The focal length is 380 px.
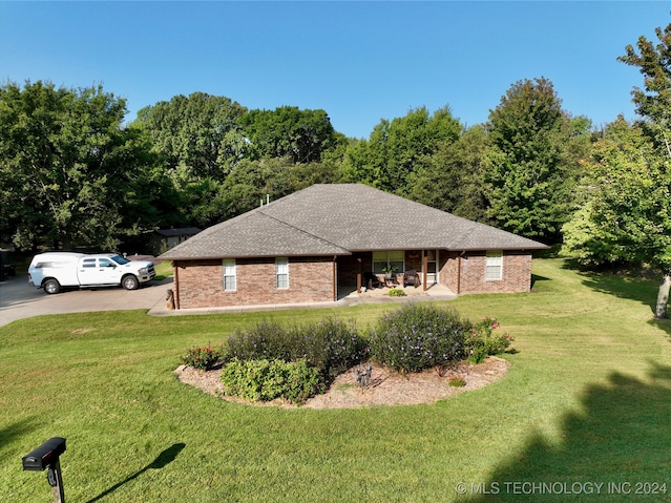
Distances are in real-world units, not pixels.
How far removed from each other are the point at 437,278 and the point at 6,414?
1737cm

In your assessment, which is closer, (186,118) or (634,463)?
(634,463)

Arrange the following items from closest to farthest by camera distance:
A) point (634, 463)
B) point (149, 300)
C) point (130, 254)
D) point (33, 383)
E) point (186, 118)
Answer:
point (634, 463), point (33, 383), point (149, 300), point (130, 254), point (186, 118)

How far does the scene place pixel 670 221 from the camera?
11089 mm

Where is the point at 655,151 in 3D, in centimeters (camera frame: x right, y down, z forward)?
(1077, -335, 1289)

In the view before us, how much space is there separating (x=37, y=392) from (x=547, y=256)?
32208mm

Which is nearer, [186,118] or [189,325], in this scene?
[189,325]

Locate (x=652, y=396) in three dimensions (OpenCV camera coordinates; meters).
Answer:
(5.74, 2.62, 6.94)

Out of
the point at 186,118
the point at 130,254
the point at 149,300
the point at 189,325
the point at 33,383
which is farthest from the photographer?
the point at 186,118

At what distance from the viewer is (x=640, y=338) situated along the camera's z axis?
36.1 feet

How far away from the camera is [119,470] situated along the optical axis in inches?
198

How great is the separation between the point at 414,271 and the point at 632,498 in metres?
15.1

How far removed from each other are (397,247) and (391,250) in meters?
0.32

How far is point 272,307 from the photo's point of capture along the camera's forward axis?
51.9 ft

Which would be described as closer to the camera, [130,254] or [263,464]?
[263,464]

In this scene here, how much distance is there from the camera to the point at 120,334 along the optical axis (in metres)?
12.3

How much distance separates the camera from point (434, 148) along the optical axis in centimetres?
4248

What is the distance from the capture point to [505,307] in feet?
49.7

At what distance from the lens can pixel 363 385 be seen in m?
7.43

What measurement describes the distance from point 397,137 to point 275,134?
23.9 metres

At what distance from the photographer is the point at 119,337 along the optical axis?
39.0 feet

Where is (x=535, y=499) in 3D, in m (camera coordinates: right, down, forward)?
(2.23, 2.77, 4.28)

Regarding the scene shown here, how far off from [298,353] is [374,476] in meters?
3.33
